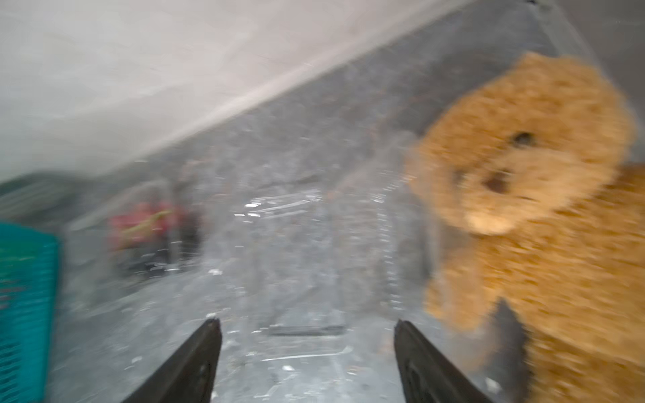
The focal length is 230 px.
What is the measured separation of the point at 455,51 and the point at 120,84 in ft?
1.359

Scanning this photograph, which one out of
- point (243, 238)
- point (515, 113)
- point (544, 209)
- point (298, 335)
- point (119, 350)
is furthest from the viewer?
point (119, 350)

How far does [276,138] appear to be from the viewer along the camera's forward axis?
32.6cm

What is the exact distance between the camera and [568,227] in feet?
0.510

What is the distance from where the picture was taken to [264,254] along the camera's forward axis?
0.983 feet

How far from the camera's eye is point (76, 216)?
0.406 m

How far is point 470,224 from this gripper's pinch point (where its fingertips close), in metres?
0.149

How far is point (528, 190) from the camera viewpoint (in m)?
0.147

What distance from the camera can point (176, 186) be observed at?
1.175ft

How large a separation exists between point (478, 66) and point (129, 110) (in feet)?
1.489

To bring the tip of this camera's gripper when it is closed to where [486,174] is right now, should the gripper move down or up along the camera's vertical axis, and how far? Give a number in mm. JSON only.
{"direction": "up", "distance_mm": 69}

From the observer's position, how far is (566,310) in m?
0.157

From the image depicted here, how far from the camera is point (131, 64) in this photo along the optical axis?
25.7 centimetres

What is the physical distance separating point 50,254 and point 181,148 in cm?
28.8

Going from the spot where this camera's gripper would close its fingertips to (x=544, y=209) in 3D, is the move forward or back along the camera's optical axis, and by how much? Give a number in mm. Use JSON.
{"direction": "forward", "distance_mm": 45}

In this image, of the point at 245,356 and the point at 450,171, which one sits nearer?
the point at 450,171

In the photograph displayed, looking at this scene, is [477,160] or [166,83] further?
[166,83]

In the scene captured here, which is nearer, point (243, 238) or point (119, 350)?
point (243, 238)

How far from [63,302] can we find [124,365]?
0.167 meters

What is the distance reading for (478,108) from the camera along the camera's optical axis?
17.8 cm

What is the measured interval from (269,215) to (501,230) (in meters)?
0.241

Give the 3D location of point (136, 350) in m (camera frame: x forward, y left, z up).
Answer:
(0.326, 0.251, -0.200)

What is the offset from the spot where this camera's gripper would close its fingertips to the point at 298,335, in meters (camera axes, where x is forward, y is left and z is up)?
(0.175, 0.015, -0.099)

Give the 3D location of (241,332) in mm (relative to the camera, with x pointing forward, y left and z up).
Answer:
(289, 88, -156)

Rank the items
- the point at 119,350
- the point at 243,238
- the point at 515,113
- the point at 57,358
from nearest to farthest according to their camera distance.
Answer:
the point at 515,113 → the point at 243,238 → the point at 119,350 → the point at 57,358

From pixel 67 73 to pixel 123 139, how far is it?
12.4 cm

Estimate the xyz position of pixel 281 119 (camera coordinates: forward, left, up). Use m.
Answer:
(0.330, 0.043, 0.112)
